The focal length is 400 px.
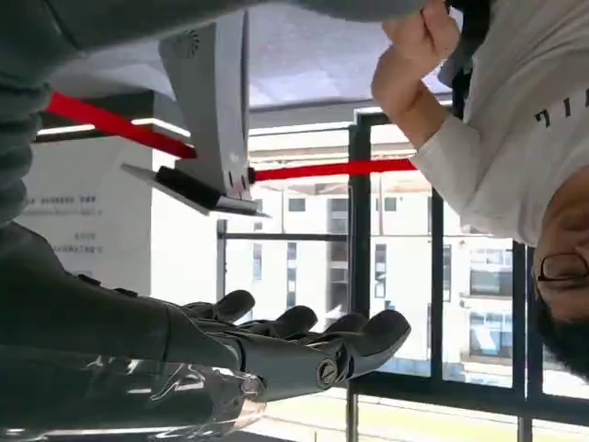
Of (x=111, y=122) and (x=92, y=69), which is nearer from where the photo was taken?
(x=111, y=122)

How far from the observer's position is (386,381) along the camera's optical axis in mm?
2844

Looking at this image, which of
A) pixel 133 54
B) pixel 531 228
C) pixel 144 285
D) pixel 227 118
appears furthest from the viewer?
pixel 144 285

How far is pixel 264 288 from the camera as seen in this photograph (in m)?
3.479

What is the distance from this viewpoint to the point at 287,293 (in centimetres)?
342.0

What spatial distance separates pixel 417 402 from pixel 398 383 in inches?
6.78

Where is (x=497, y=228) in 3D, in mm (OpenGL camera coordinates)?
(395, -15, -771)

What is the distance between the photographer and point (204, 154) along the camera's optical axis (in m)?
1.132

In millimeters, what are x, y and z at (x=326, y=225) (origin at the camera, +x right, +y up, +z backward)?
(263, -35, -3322)

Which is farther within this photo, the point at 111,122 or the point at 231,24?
the point at 231,24

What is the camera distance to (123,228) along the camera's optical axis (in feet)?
9.389

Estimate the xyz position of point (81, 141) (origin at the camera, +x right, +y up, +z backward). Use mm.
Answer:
(-1588, 594, -2951)

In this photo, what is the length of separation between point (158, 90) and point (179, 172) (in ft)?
6.258

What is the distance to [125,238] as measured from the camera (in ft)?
9.378

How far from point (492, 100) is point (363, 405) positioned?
8.578 feet

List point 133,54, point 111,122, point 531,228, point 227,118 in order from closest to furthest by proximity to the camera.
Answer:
point 531,228 → point 111,122 → point 227,118 → point 133,54

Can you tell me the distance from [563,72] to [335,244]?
2.677 m

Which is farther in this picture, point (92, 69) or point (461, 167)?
point (92, 69)

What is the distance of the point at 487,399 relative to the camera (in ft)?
8.712

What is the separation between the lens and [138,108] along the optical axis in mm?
2763

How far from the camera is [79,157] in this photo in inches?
116.35

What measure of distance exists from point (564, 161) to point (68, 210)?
316.5cm

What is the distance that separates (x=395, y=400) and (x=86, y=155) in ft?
9.424
